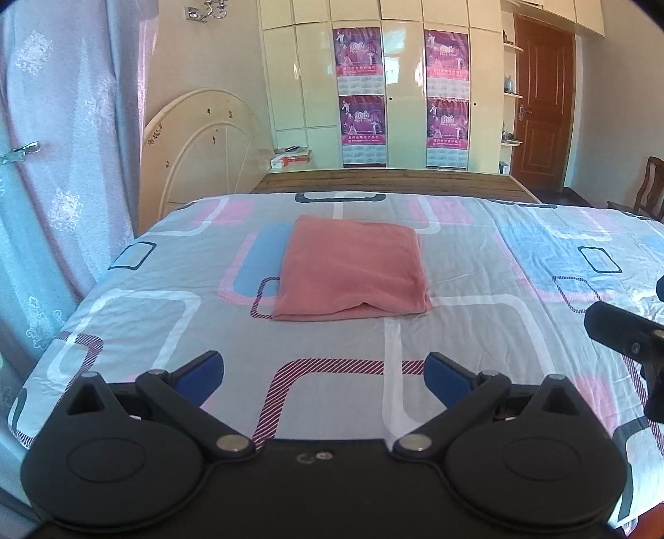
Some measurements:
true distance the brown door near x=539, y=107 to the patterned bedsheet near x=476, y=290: 3.36 metres
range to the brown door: 2.34 metres
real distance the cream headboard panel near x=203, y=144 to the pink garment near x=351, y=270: 1.22 metres
